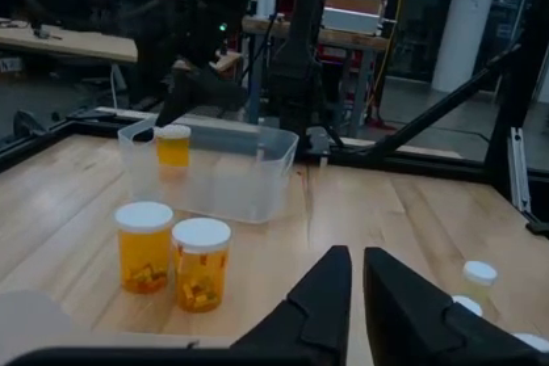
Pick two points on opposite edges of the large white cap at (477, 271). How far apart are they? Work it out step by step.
Physical size ≈ 2.7 cm
Edge pixels: (463, 268), (495, 277)
Size in the image = sqrt((495 - 463)^2 + (277 - 268)^2) = 33 px
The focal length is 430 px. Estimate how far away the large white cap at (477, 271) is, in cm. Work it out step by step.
Depth = focal length * physical size / size in the image = 430 * 2.7 / 33 = 35.2 cm
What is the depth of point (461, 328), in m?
0.064
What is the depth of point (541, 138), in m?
4.281
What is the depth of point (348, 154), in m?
0.757
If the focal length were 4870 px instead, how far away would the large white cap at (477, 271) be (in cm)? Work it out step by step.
Depth = focal length * physical size / size in the image = 4870 * 2.7 / 33 = 398.5 cm
